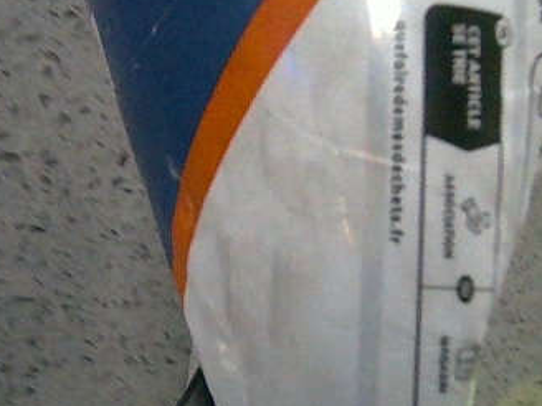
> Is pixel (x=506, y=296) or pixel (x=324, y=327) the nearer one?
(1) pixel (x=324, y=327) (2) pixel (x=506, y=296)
1
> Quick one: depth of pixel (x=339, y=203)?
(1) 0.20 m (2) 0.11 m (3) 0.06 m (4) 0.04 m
3
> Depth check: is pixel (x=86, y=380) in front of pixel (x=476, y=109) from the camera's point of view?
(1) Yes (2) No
2
